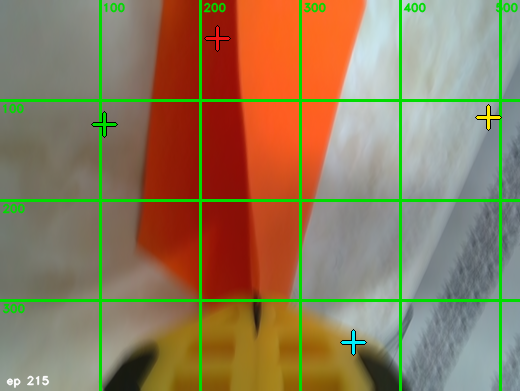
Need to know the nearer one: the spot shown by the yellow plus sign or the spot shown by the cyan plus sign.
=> the spot shown by the cyan plus sign
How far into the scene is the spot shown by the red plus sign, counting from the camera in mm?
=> 84 mm
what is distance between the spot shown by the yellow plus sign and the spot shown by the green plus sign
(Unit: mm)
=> 595 mm
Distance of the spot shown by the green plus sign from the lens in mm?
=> 81 mm
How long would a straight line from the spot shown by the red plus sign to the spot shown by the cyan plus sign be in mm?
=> 81 mm
